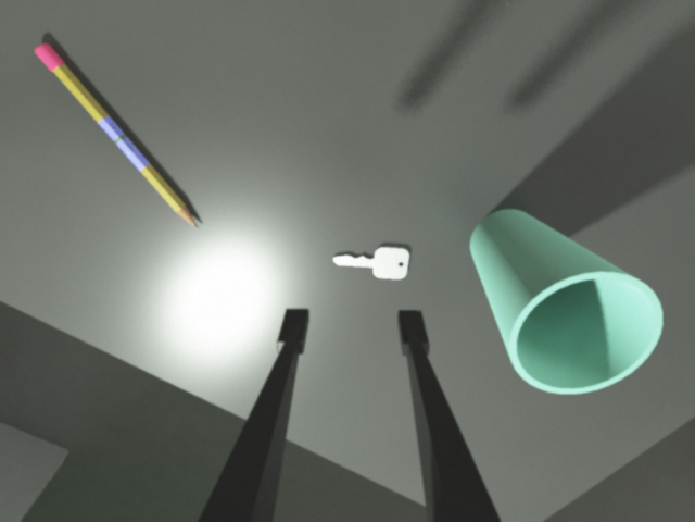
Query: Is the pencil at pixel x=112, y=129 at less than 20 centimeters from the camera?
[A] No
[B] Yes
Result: A
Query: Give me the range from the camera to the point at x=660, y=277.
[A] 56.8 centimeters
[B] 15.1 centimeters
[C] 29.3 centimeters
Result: C
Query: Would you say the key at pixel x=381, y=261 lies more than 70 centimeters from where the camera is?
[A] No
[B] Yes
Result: A
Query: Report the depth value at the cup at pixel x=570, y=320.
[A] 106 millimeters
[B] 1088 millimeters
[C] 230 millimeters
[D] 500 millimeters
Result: C
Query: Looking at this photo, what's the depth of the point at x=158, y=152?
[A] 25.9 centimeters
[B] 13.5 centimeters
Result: A
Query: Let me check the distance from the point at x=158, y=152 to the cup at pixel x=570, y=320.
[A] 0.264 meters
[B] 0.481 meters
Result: A
